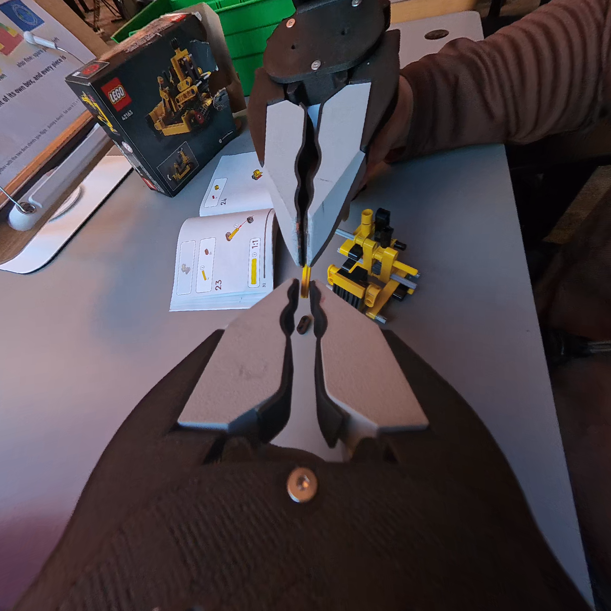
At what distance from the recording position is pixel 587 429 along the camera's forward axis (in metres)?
0.176

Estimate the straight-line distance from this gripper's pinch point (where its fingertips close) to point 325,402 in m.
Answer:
0.092

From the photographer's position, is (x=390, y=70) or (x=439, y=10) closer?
(x=390, y=70)

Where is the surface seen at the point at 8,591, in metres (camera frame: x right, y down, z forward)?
(-0.183, 0.176, 0.158)

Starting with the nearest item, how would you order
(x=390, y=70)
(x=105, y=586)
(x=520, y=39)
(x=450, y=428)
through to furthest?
(x=105, y=586) < (x=450, y=428) < (x=390, y=70) < (x=520, y=39)

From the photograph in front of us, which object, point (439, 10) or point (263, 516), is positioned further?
point (439, 10)

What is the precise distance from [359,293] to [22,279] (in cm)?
39.9

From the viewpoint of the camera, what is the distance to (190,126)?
31.2 centimetres

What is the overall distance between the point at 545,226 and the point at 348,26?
0.468 m

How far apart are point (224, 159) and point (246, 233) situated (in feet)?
0.590

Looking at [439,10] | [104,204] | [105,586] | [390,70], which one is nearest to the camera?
[105,586]

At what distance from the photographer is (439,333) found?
0.605 feet

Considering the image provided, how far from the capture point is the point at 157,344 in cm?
22.6

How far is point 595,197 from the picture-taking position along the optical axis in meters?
0.978

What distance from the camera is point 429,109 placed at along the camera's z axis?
232 mm

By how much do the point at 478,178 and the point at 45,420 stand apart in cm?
43.9

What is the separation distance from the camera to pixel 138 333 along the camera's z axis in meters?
0.236

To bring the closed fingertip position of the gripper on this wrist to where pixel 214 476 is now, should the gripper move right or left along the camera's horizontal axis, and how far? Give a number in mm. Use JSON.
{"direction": "left", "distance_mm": 18}

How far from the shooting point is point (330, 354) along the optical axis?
85 mm

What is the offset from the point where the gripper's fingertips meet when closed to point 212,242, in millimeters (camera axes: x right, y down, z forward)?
(-88, -45, 92)

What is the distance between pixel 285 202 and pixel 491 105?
0.777ft

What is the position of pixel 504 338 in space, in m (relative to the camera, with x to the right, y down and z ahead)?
(0.135, 0.022, 0.174)

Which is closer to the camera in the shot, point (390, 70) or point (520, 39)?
point (390, 70)

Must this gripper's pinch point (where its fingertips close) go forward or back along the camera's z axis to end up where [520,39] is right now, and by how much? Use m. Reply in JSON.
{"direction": "forward", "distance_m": 0.064}

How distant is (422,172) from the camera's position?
10.46 inches

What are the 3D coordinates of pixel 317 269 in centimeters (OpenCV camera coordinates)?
(1.1, -3.3, 23.3)

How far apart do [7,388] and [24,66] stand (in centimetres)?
32.5
